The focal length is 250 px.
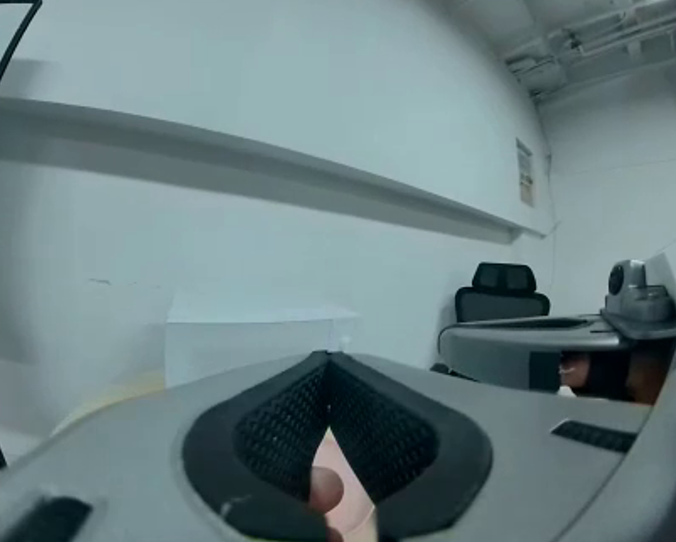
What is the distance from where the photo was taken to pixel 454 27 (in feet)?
4.049

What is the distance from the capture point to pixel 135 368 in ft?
2.287

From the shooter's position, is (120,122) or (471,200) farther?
(471,200)

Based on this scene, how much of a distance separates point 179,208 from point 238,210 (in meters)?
0.199

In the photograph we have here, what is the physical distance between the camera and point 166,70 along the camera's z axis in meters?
0.494

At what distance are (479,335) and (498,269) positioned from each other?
1.492 metres

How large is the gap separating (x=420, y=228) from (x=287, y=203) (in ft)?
2.496

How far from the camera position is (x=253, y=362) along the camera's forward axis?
0.505 m

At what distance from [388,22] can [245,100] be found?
0.947 m

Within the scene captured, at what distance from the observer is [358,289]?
1137 mm

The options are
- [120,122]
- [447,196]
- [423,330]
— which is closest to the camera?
[120,122]

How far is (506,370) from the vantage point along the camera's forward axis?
0.388 feet

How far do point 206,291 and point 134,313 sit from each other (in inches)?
9.83

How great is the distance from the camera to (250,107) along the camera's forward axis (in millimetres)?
648

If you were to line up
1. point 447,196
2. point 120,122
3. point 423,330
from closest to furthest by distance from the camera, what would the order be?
point 120,122 → point 447,196 → point 423,330

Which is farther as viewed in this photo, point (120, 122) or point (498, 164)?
point (498, 164)

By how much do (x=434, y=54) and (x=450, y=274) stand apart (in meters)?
1.328

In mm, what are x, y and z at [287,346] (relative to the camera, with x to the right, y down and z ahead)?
(-107, 166, 542)

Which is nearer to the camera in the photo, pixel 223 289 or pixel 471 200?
pixel 223 289

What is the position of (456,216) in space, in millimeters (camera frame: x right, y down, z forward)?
(753, -325, 1512)

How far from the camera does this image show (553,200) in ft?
7.618

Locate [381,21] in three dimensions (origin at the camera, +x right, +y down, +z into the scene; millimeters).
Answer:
(238, -1211, 882)

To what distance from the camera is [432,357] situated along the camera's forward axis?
1.502 metres
